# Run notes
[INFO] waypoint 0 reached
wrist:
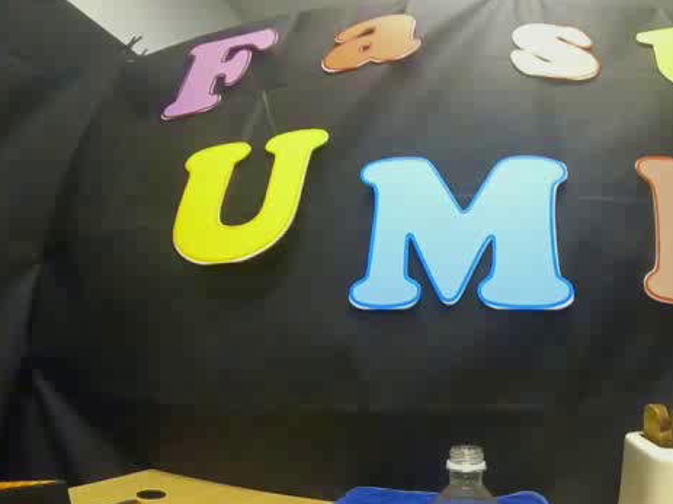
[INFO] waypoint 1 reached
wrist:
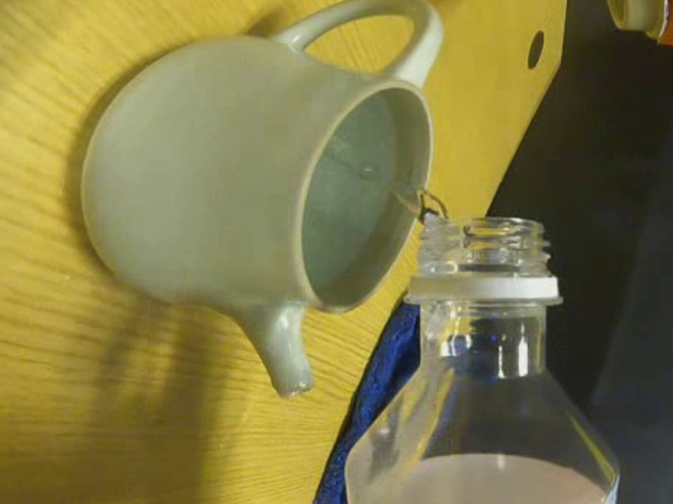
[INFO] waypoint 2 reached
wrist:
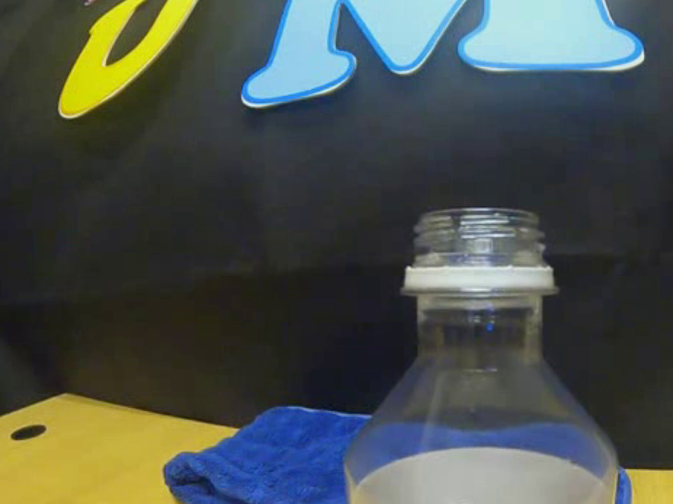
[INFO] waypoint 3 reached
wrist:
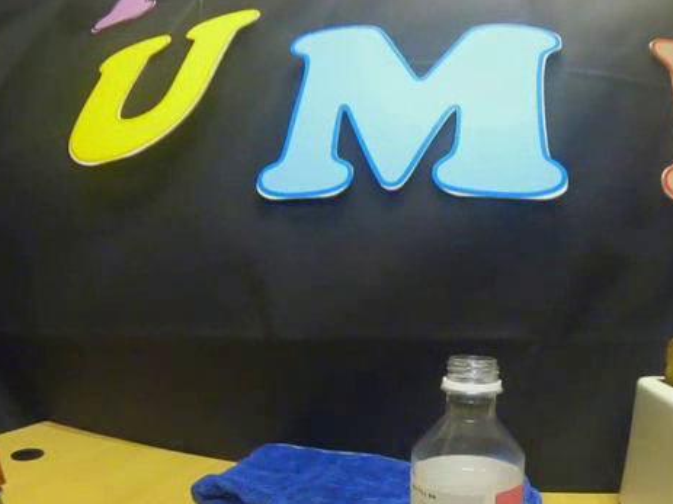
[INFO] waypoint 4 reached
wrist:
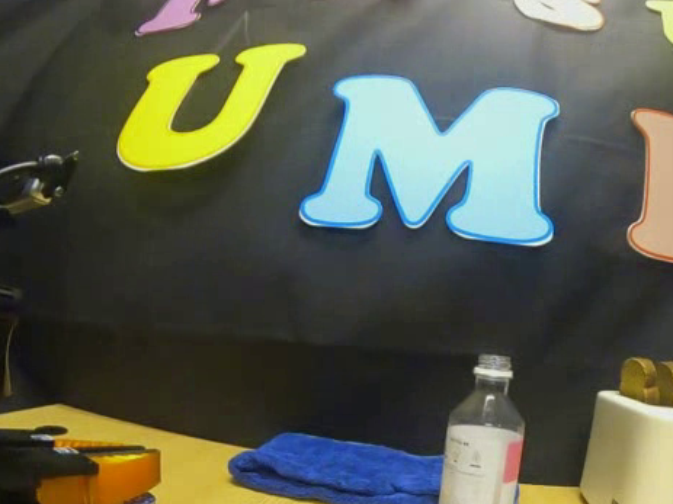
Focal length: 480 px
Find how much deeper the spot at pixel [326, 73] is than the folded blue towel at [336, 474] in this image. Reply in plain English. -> by 12.6 inches
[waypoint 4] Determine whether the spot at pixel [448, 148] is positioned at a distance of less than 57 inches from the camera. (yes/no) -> Yes.
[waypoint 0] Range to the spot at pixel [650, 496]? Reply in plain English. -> The spot at pixel [650, 496] sits about 13.2 inches away.
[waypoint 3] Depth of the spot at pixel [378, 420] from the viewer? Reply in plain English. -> Looks like 19.1 inches.
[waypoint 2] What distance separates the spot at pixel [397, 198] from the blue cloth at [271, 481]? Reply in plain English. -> Around 10.2 inches.
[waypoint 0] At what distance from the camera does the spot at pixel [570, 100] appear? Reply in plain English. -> The camera is 32.2 inches from the spot at pixel [570, 100].
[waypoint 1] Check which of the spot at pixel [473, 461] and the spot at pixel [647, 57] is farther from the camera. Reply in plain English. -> The spot at pixel [647, 57].
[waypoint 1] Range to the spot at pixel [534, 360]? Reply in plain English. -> Around 3.4 inches.
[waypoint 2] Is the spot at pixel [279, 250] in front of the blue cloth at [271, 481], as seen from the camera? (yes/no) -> No.
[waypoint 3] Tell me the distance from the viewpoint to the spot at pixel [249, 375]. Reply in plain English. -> Roughly 21.2 inches from the viewpoint.
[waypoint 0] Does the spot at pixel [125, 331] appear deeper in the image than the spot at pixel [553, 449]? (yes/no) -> Yes.
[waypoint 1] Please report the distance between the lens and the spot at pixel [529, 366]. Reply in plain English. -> It's about 3.4 inches away.
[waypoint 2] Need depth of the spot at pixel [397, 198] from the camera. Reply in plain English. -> I'd estimate 14.6 inches.
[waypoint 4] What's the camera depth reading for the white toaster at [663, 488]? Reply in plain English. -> I'd estimate 11.0 inches.
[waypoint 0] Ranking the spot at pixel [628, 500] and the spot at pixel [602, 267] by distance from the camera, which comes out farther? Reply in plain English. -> It would be the spot at pixel [602, 267].
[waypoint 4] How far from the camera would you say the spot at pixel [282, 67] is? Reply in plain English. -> 31.1 inches.
